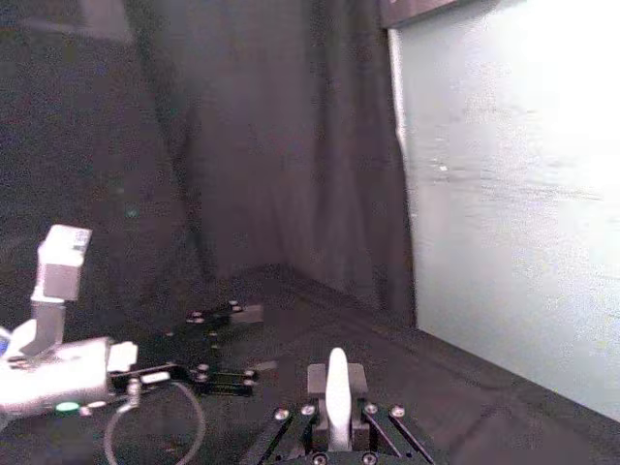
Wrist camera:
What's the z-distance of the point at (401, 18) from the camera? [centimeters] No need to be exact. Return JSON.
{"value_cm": 74}
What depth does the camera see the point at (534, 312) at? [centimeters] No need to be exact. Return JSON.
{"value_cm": 72}
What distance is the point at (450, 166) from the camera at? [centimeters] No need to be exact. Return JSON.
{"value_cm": 79}
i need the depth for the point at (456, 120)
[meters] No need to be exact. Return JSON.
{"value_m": 0.75}
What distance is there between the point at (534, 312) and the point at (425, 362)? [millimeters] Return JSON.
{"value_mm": 375}
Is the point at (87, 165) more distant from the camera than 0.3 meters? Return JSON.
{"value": true}
